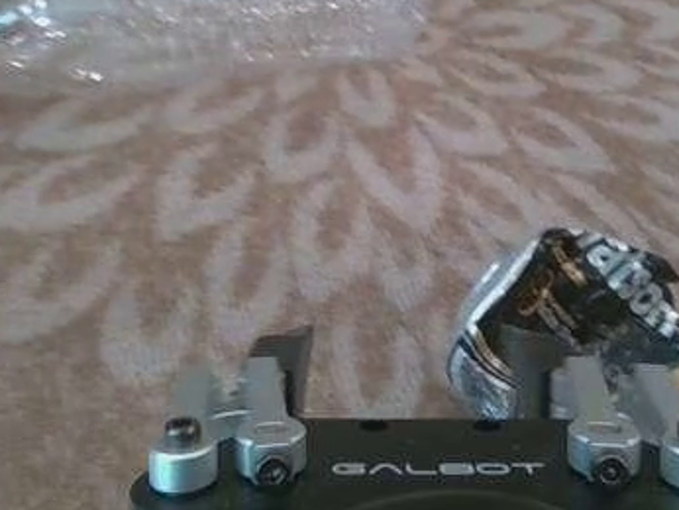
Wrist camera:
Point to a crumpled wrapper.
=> (570, 299)
